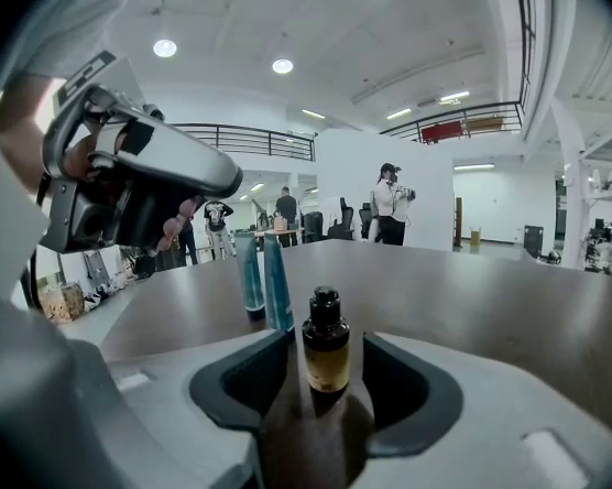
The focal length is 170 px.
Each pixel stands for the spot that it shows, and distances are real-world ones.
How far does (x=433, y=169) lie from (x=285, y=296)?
145.71 inches

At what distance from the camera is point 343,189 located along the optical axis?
4.260 m

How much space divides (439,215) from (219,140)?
5396 millimetres

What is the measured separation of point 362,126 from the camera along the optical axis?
20.849ft

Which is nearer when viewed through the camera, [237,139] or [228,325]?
[228,325]

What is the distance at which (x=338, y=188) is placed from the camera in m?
4.402

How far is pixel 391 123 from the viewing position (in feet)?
20.506

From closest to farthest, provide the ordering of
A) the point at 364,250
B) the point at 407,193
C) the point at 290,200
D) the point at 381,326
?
the point at 381,326 → the point at 364,250 → the point at 407,193 → the point at 290,200

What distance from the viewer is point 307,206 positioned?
23.802ft

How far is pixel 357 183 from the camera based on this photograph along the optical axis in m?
3.896

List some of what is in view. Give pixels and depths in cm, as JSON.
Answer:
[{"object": "small amber bottle", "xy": [326, 346], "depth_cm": 8.2}]

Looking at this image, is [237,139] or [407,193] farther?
[237,139]

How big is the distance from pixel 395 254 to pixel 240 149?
501.4 cm

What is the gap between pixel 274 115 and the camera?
182.98 inches

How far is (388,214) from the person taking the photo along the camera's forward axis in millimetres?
1887

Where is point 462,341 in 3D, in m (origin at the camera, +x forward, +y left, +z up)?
(0.102, -0.146, -0.093)

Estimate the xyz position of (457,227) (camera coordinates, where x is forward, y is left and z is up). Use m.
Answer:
(3.195, -3.784, 0.473)

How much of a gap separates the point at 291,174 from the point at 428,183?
368.6cm
